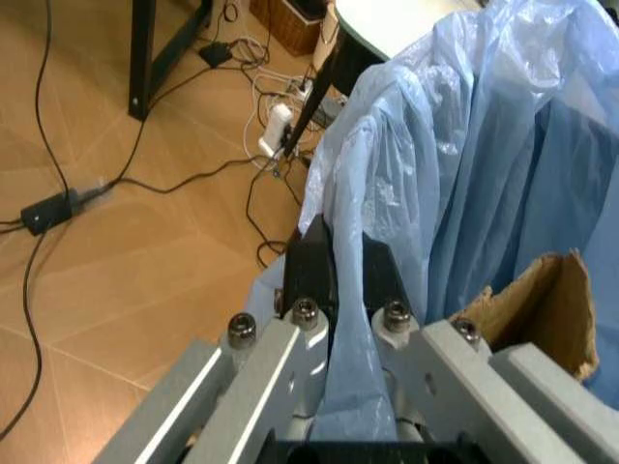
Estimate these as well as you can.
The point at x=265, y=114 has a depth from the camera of 1.468 m.
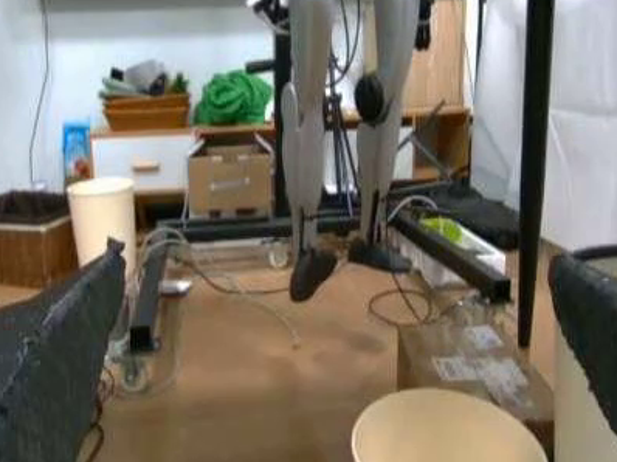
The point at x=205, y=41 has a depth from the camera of 2.486 m.
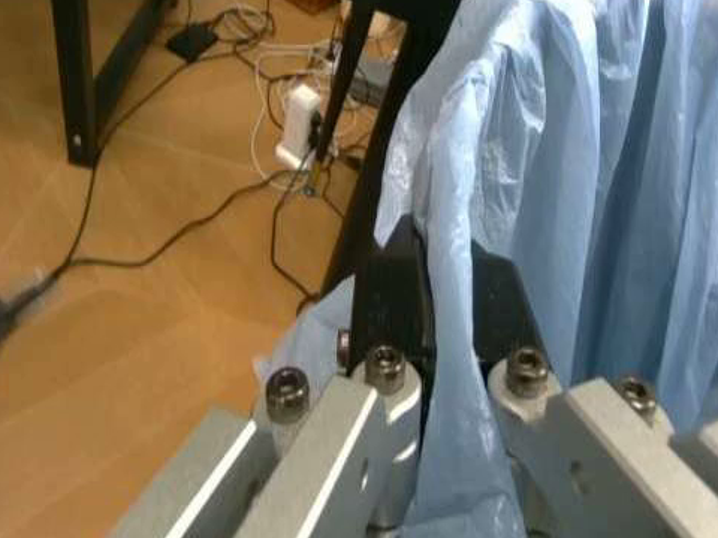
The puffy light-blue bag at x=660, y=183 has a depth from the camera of 0.150 m.
